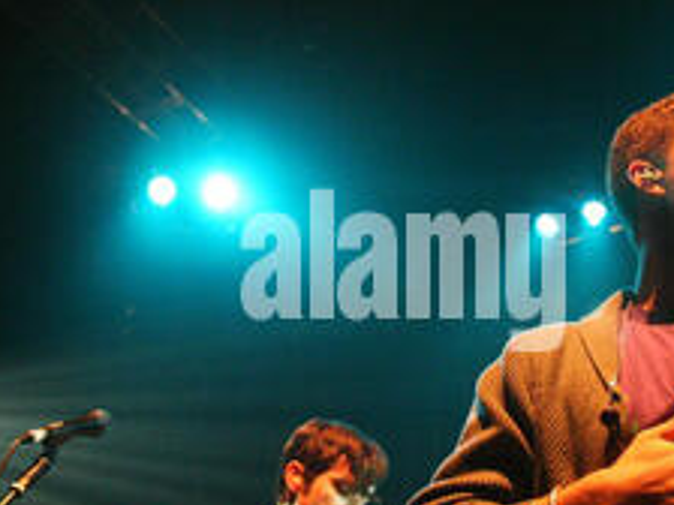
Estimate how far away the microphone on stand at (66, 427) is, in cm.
314.3
